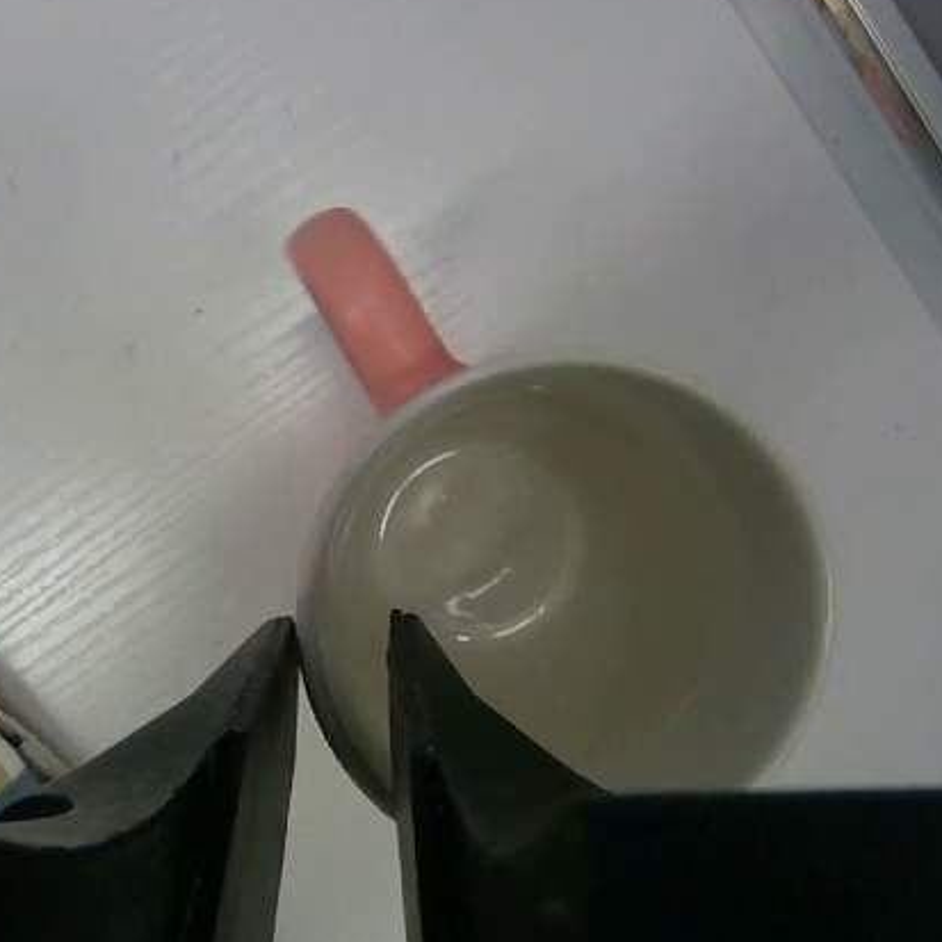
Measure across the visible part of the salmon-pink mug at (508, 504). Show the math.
True size ≈ 9.6 cm
Opposite edges: (328, 510), (797, 496)
Size in pixels = √((797 - 328)² + (510 - 496)²) = 469 px
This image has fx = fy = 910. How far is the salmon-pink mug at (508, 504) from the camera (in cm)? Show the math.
Depth = focal length × true size / size in pixels = 910 × 9.6 / 469 = 18.6 cm
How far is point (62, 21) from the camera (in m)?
0.220
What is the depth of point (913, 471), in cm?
24.3
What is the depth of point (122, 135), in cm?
22.3
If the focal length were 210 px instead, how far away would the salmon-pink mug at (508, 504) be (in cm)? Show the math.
Depth = focal length × true size / size in pixels = 210 × 9.6 / 469 = 4.3 cm
